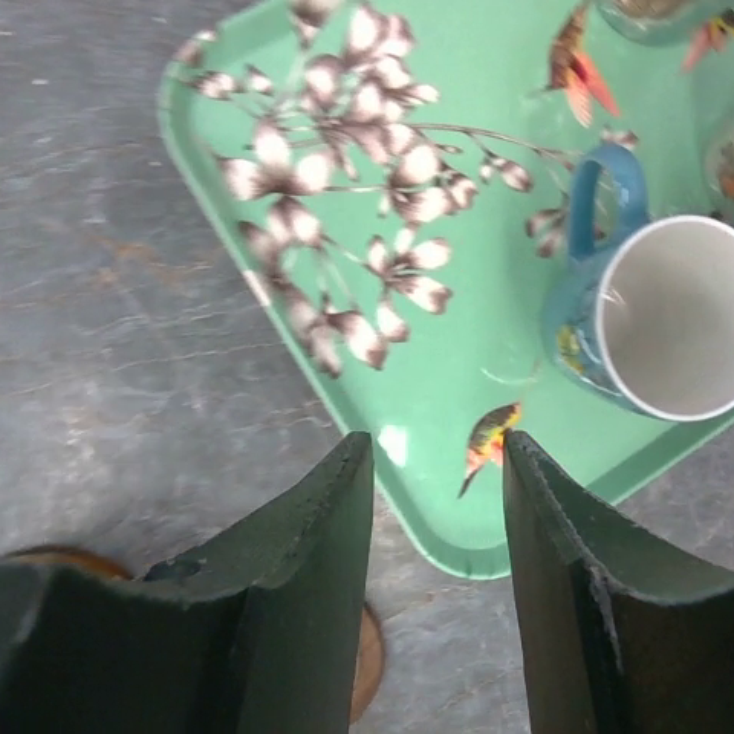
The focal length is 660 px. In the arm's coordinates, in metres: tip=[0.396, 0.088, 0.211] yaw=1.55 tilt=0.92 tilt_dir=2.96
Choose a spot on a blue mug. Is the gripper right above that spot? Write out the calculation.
Blue mug: pixel (661, 314)
Spot straight below the gripper: (366, 409)
Error right in the picture: about 0.149 m
Error up in the picture: about 0.048 m
Picture right, in the arm's axes = (cos(yaw), sin(yaw)) = (cos(1.55), sin(1.55)) = (0.021, 1.000)
Picture up, in the arm's axes = (-sin(yaw), cos(yaw)) = (-1.000, 0.021)
Move = error right * picture right + error up * picture up = 0.149 * (0.021, 1.000) + 0.048 * (-1.000, 0.021) = (-0.045, 0.150) m
Goal = tip + move = (0.396, 0.088) + (-0.045, 0.150) = (0.351, 0.238) m
Length of the move = sqrt((-0.045)^2 + 0.150^2) = 0.157 m
Lined up (within 0.02 m)? 0.157 >= 0.02, so no
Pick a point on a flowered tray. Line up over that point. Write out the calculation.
Flowered tray: pixel (373, 136)
Spot straight below the gripper: (366, 409)
Error right in the picture: about 0.004 m
Error up in the picture: about 0.140 m
Picture right, in the arm's axes = (cos(yaw), sin(yaw)) = (cos(1.55), sin(1.55)) = (0.021, 1.000)
Picture up, in the arm's axes = (-sin(yaw), cos(yaw)) = (-1.000, 0.021)
Move = error right * picture right + error up * picture up = 0.004 * (0.021, 1.000) + 0.140 * (-1.000, 0.021) = (-0.140, 0.007) m
Goal = tip + move = (0.396, 0.088) + (-0.140, 0.007) = (0.256, 0.095) m
Length of the move = sqrt((-0.140)^2 + 0.007^2) = 0.140 m
Lined up before moving (within 0.02 m)? 0.140 >= 0.02, so no
